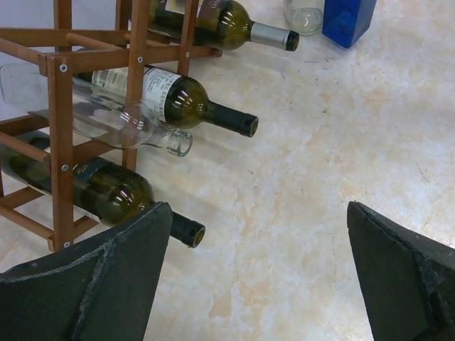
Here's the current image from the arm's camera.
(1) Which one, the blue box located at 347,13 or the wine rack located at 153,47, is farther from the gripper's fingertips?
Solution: the blue box
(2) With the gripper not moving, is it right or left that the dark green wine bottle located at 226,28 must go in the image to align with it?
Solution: right
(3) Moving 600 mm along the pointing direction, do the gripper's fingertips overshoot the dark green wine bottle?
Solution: yes
